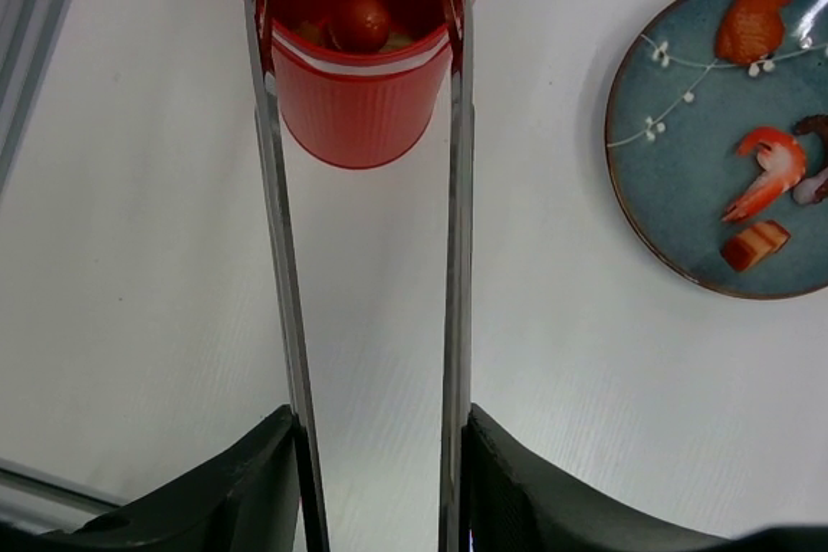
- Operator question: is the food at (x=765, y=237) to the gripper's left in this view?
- no
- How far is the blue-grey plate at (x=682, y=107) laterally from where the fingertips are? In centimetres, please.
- 20.5 centimetres right
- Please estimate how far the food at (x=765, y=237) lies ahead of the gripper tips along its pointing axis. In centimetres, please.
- 20.5 centimetres
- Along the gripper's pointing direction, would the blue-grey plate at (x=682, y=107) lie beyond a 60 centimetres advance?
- no
